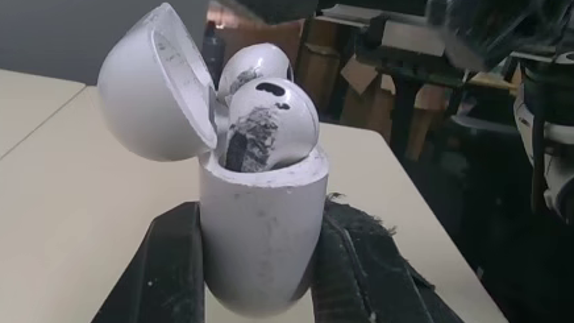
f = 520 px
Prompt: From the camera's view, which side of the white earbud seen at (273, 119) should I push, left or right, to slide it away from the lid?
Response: left

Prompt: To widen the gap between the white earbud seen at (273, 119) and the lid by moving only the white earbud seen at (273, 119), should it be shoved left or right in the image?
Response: right

